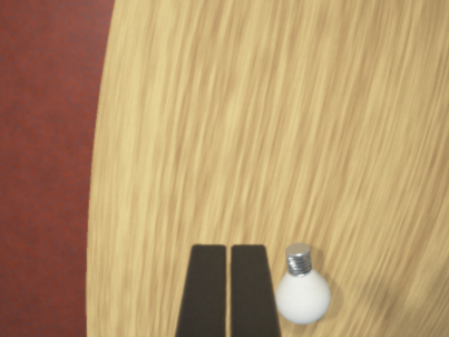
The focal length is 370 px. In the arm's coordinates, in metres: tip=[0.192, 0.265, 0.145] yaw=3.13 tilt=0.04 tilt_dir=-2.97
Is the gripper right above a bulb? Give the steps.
Bulb: at (302, 288)
Spot straight below the gripper: (219, 149)
Offset right in the image ≈ 0.053 m
Offset up in the image ≈ -0.082 m
Image right, in the arm's axes = (cos(yaw), sin(yaw)) = (cos(3.13), sin(3.13)) = (-1.000, 0.012)
Image up, in the arm's axes = (-sin(yaw), cos(yaw)) = (-0.012, -1.000)
Move = offset right * image right + offset up * image up = 0.053 * (-1.000, 0.012) + (-0.082) * (-0.012, -1.000) = (-0.052, 0.083) m
Goal = tip + move = (0.192, 0.265) + (-0.052, 0.083) = (0.140, 0.348) m
Length of the move = sqrt((-0.052)^2 + 0.083^2) = 0.098 m
Lined up (within 0.02 m)? 0.098 >= 0.02, so no
